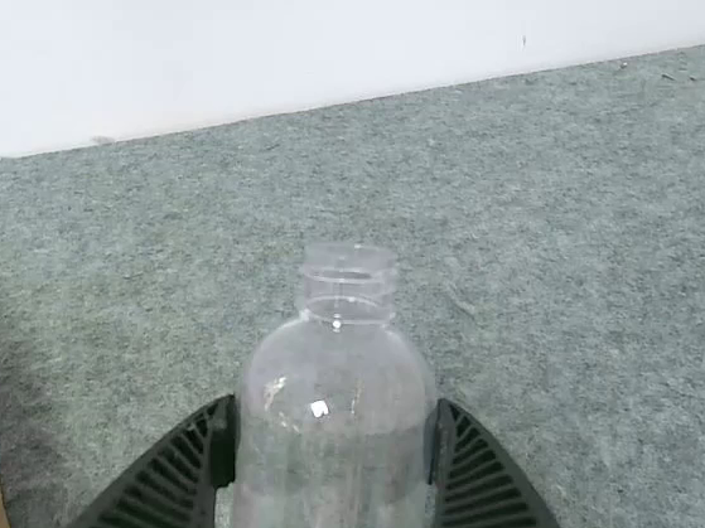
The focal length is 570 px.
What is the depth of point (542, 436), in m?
0.231
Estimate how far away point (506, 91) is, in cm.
37.2
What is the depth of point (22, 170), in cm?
36.4
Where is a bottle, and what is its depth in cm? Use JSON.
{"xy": [360, 498], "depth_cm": 12.6}
